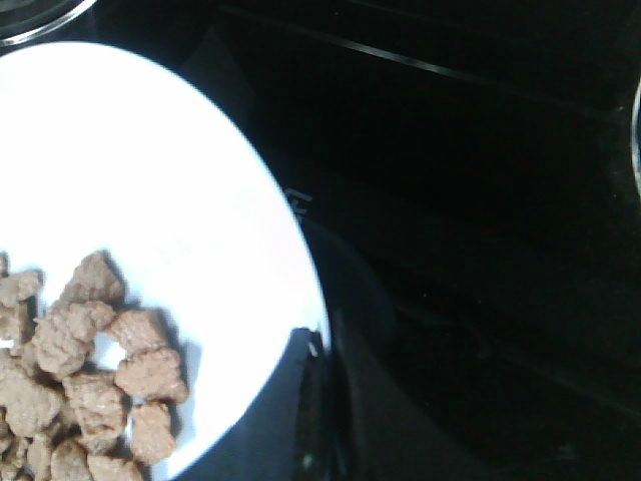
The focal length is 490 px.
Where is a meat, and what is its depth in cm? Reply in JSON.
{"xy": [152, 443], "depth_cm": 13.5}
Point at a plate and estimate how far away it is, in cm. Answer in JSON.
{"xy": [123, 162], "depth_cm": 13.7}
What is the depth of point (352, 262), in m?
0.204
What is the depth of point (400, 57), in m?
0.219
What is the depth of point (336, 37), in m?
0.228
